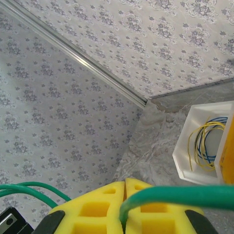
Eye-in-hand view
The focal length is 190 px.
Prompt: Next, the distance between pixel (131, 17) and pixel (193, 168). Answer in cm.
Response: ~42.0 centimeters

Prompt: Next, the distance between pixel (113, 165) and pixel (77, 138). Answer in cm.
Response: ~20.2 centimeters

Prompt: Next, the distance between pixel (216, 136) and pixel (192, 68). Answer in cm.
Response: ~23.5 centimeters

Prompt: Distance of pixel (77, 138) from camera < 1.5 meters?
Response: yes

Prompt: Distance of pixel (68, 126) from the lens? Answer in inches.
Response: About 29.7 inches.

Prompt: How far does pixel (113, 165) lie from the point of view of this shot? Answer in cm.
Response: The camera is 83.5 centimeters from pixel (113, 165).

